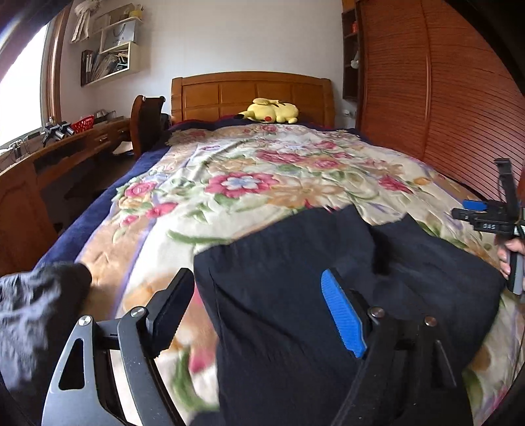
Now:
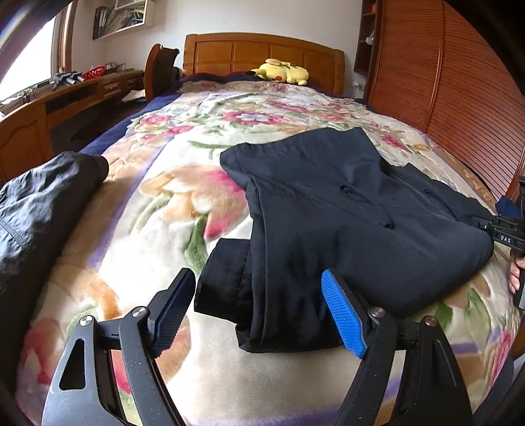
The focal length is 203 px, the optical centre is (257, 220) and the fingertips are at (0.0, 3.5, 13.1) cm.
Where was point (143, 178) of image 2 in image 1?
[126, 288]
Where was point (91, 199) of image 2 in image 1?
[81, 309]
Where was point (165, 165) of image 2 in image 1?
[146, 272]
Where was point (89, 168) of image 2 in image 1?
[70, 285]
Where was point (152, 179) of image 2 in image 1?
[134, 292]
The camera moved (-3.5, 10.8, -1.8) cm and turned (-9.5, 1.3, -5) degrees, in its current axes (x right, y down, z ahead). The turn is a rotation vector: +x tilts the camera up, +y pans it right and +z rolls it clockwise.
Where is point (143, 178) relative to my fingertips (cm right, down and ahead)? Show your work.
In image 1: (126, 288)
Lens distortion: too large to triangulate
Estimated depth ≈ 26.7 cm
Right of the camera ≈ -17.2 cm
Down from the camera ≈ -6.3 cm
Offset = (right, down, depth) - fingertips = (-17.2, -6.3, 26.7) - (0.0, 3.5, 13.1) = (-17.2, -9.8, 13.6) cm
Between the fingers? no
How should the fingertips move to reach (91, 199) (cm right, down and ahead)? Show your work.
In image 1: (81, 309)
Lens distortion: too large to triangulate
Estimated depth ≈ 22.2 cm
Right of the camera ≈ -24.2 cm
Down from the camera ≈ -3.0 cm
Offset = (right, down, depth) - fingertips = (-24.2, -3.0, 22.2) - (0.0, 3.5, 13.1) = (-24.2, -6.5, 9.1) cm
Between the fingers? no
